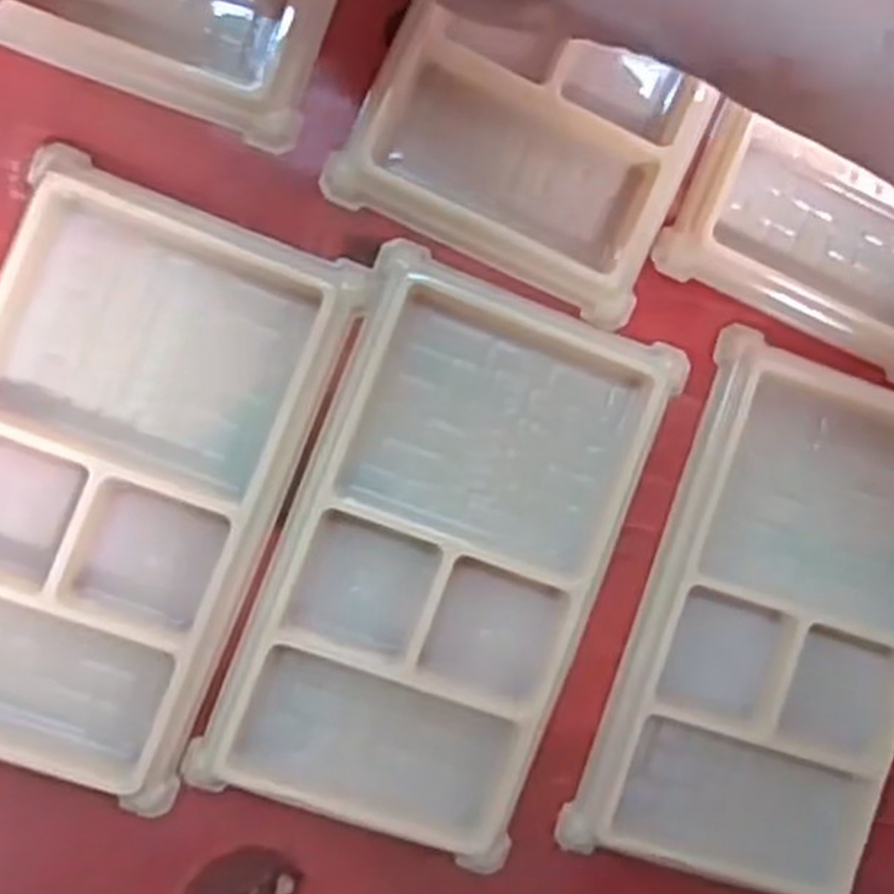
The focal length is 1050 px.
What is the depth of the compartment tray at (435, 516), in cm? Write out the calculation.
Endpoints: (531, 301), (332, 819)
Actual size ≈ 13.4 cm
Size in pixels = √((531 − 332)² + (819 − 301)²) = 555 px
Distance = focal length × actual size / size in pixels = 1050 × 13.4 / 555 = 25.4 cm
